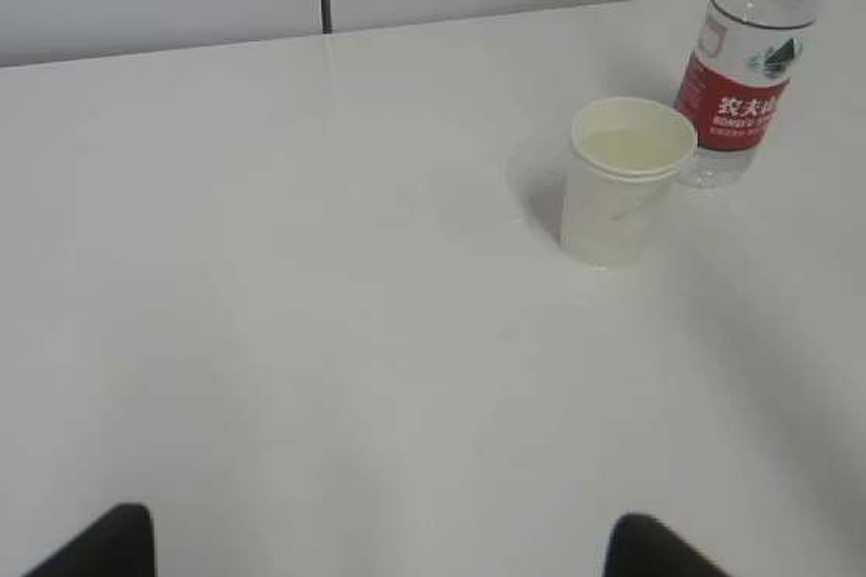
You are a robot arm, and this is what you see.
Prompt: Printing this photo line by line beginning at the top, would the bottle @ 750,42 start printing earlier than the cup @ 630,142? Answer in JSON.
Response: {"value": "yes"}

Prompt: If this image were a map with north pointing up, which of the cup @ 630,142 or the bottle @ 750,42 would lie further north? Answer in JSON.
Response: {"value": "the bottle"}

